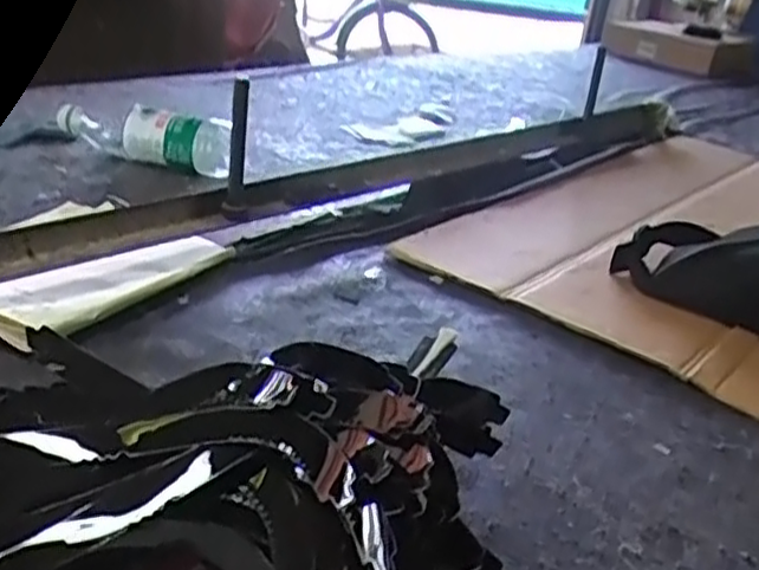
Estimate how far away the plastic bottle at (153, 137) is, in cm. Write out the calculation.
Opposite edges: (55, 120), (230, 151)
True span ~ 22.0 cm
Span in pixels = sqrt((230 - 55)**2 + (151 - 120)**2) = 178 px
Focal length ~ 790 px
Distance from the camera = focal length * true span / span in pixels = 790 * 22.0 / 178 = 97.6 cm
